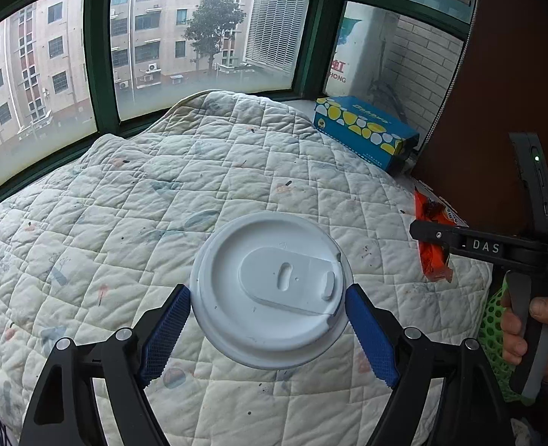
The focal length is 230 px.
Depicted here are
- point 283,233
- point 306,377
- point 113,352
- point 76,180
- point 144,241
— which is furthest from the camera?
point 76,180

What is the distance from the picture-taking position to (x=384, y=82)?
882 mm

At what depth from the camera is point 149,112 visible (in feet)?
1.530

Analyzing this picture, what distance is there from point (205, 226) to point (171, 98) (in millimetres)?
407

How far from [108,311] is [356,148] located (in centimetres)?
53.1

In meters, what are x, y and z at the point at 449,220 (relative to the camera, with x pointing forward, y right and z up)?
(0.192, 0.182, 0.003)

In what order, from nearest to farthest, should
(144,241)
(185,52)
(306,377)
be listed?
(306,377)
(144,241)
(185,52)

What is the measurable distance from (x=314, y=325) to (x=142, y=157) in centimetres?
39.6

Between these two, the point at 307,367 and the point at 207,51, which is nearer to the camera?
the point at 307,367

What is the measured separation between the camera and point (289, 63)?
2.067ft

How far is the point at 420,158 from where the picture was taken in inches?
17.35

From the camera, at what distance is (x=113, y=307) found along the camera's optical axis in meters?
0.197

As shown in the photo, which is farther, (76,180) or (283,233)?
(76,180)

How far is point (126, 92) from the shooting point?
38.9 cm

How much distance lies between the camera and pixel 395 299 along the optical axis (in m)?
0.259

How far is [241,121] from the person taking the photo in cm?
49.0

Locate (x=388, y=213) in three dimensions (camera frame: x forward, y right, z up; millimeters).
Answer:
(363, 195, 16)

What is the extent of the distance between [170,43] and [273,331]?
586 millimetres

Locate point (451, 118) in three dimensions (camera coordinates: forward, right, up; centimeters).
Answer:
(34.1, 36.8, 21.4)

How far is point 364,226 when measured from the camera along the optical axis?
33.6 centimetres

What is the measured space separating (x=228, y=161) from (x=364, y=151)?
11.44 inches

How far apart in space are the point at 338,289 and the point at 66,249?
13.13 inches

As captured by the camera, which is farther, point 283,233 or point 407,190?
point 407,190
